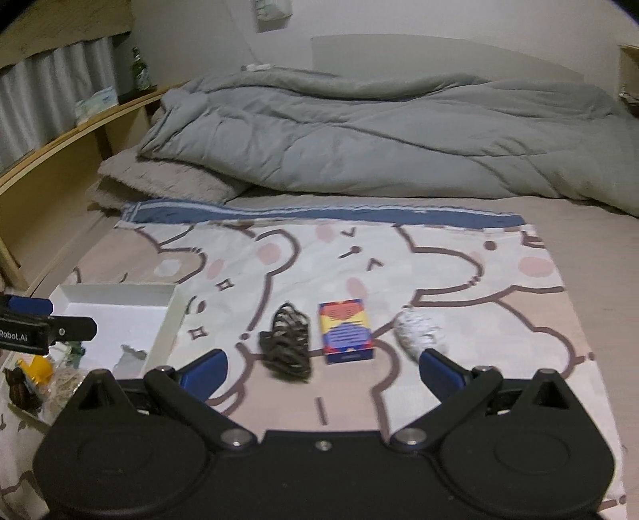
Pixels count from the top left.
Give a pixel on a white box, and its distance along the optical axis in millimetres. (120, 316), 428 mm
Is there a colourful card box in view? True or false? True
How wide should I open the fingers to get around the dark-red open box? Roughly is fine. Not visible
